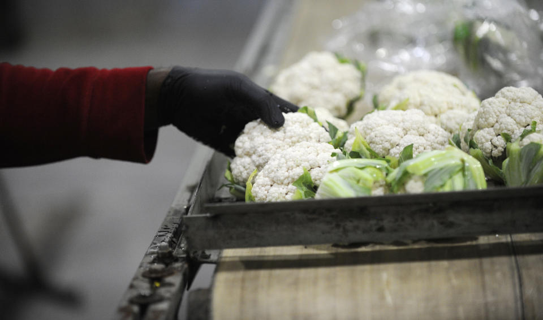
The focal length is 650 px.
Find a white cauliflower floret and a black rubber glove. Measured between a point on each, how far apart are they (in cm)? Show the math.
White cauliflower floret: pixel (398, 132), depth ≈ 82.1 cm
Black rubber glove: pixel (216, 105), depth ≈ 88.8 cm
Offset in the image plane ≈ 23.8 cm
Depth offset = 88.8 - 82.1 = 6.7 cm
Distance = √(offset in the image plane² + depth offset²) = √(23.8² + 6.7²) = 24.7 cm
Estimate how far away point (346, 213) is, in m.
0.705
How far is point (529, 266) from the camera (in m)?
0.705
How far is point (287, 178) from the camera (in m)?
0.799
